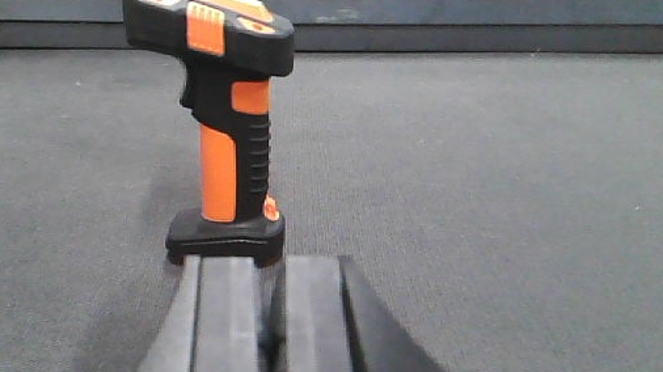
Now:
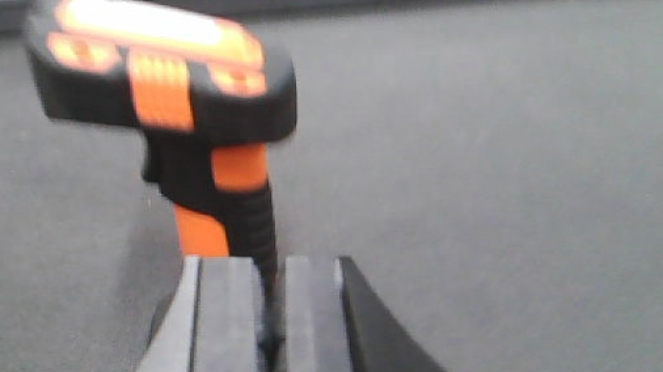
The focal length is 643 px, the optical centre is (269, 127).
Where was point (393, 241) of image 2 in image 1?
[360, 200]
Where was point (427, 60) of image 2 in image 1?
[404, 90]
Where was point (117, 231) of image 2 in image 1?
[141, 180]
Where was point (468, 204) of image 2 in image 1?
[421, 182]
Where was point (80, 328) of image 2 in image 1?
[113, 234]
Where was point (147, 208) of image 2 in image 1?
[164, 169]
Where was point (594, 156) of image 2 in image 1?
[526, 159]
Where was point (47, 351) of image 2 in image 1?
[87, 245]
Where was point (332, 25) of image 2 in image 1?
[327, 61]
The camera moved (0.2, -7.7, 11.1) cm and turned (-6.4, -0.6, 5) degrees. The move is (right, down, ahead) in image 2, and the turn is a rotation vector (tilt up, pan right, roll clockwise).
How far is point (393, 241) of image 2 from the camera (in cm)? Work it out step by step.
In image 1: (360, 200)
Lens distortion: small
Corrected for the turn = (360, 200) rotated by (6.4, 0.6, -5) degrees = (369, 120)
Shift in y = 120 - 241 = -121 px
Pixels from centre = 120 - 127 = -7 px
Depth = (focal length · move down - pixels from centre · move ahead) / shift = (643 · (-7.7) - (-7) · 11.1) / (-121) = (-4951.1 - (-77.7)) / (-121) = -4873.4 / (-121) = 40.3 cm
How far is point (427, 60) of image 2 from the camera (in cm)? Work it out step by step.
In image 1: (404, 90)
Lens distortion: small
Corrected for the turn = (404, 90) rotated by (6.4, 0.6, -5) degrees = (406, 5)
Shift in y = 5 - 60 = -55 px
Pixels from centre = 5 - 127 = -122 px
Depth = (focal length · move down - pixels from centre · move ahead) / shift = (643 · (-7.7) - (-122) · 11.1) / (-55) = (-4951.1 - (-1354.2)) / (-55) = -3596.9 / (-55) = 65.4 cm
